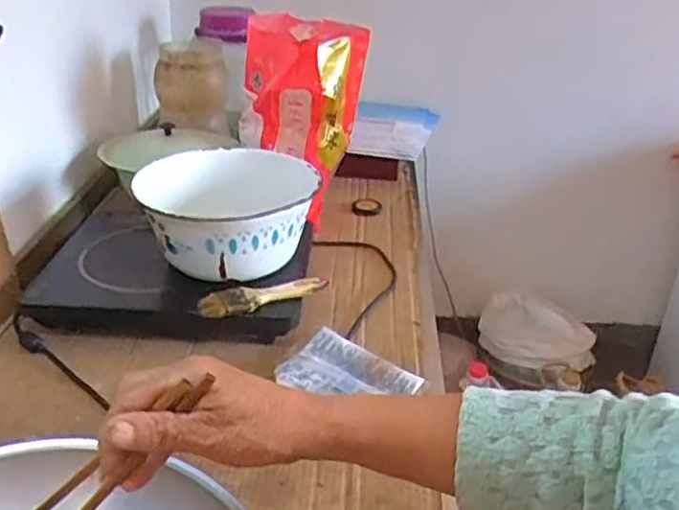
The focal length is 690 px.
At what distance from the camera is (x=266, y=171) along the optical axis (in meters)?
1.049

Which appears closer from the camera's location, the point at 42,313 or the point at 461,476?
the point at 461,476

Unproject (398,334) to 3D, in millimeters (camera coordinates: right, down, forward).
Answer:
(80, 106, 924)

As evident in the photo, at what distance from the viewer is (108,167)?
1.204 metres

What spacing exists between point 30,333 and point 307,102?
60.1 cm

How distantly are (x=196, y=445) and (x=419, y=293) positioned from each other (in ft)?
2.309

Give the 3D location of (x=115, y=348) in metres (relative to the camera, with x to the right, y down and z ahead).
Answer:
(-0.279, 0.116, 0.859)

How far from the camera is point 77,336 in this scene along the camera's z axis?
2.902ft

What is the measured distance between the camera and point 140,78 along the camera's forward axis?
1643mm

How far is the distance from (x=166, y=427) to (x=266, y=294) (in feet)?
1.679

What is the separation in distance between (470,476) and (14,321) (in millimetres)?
713

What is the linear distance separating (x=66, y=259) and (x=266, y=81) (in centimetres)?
46.8

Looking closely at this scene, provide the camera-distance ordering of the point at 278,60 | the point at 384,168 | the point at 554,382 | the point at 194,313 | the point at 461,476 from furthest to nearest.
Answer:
the point at 554,382 → the point at 384,168 → the point at 278,60 → the point at 194,313 → the point at 461,476

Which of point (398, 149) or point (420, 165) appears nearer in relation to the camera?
point (398, 149)

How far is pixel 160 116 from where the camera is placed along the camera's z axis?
5.153 ft

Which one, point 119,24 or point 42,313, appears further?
point 119,24

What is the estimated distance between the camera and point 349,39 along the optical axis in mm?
1275

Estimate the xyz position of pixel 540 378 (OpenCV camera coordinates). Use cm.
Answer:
(51.3, 31.4, 176.1)

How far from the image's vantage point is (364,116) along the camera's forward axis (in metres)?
1.848

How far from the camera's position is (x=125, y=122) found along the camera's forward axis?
4.980 ft

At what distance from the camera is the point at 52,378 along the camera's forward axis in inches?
32.41

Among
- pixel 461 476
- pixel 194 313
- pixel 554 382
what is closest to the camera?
pixel 461 476

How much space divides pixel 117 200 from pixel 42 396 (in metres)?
0.346
